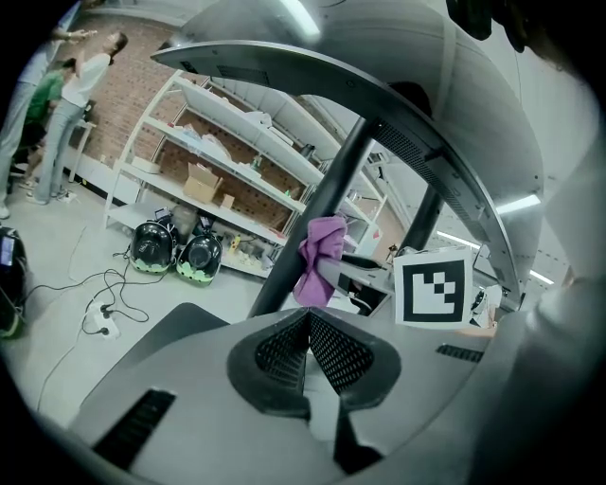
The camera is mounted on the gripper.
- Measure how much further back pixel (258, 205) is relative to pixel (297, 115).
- 0.68 m
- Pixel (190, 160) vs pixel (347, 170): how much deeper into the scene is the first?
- 1.14 m
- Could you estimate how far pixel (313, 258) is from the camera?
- 0.21 m
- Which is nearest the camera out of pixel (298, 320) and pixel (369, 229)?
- pixel (298, 320)
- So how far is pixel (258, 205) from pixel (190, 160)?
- 1.07 m
